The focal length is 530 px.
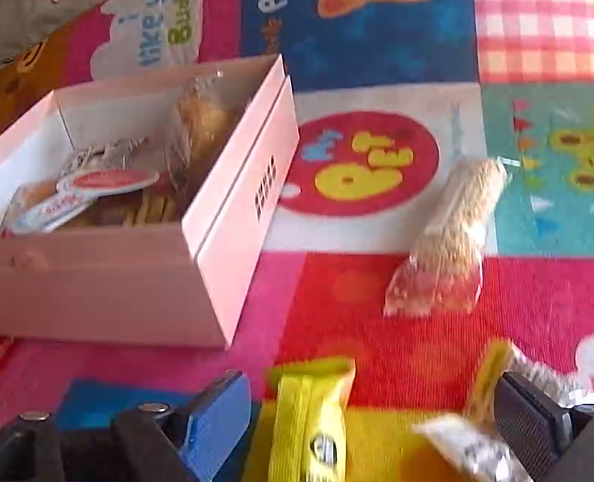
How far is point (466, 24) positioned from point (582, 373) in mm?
302

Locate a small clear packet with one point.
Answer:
[478, 459]

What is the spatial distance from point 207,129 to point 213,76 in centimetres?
6.1

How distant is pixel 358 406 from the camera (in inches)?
8.17

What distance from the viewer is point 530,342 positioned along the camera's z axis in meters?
0.214

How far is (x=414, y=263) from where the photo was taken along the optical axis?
0.244 metres

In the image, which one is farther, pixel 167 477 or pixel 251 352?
pixel 251 352

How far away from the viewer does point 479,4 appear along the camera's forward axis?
388mm

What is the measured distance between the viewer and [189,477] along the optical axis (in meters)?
0.072

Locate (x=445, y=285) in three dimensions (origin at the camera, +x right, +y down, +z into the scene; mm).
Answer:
(66, 20, 234)

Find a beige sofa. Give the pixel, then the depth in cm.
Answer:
[22,10], 115.3 cm

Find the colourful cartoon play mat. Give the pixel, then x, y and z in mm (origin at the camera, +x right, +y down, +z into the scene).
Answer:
(581,3), at (223, -196, 365)

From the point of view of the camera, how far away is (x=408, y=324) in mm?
237

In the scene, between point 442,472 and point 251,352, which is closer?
point 442,472

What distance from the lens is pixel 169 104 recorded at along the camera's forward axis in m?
0.386

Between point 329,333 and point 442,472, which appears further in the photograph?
point 329,333

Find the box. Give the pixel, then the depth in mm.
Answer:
(96, 270), 226 mm

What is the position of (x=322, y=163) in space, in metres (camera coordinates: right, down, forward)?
(0.017, -0.052, 0.362)

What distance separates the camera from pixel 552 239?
264 millimetres

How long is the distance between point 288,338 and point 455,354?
74 mm

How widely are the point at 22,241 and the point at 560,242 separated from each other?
266mm

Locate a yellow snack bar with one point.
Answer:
(308, 453)
